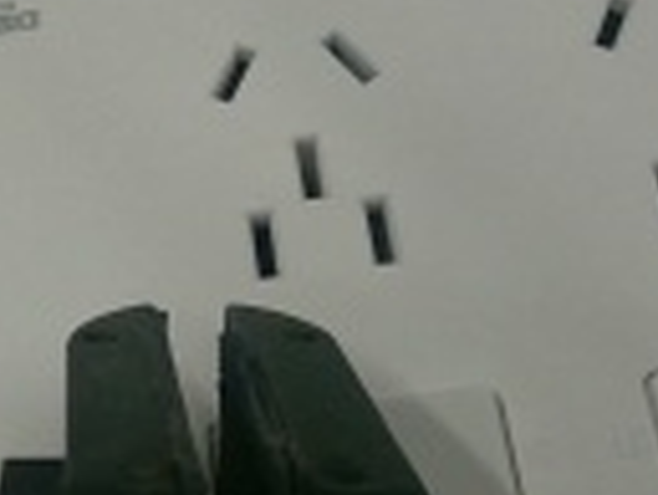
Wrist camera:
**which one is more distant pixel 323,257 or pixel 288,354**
pixel 323,257

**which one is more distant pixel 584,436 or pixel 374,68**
pixel 374,68

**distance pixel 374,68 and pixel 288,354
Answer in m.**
0.057 meters

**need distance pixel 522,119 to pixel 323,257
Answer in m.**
0.028 meters

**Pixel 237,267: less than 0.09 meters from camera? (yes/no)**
no

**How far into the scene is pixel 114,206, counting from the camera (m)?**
0.127 meters

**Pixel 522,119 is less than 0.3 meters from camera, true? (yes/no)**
yes

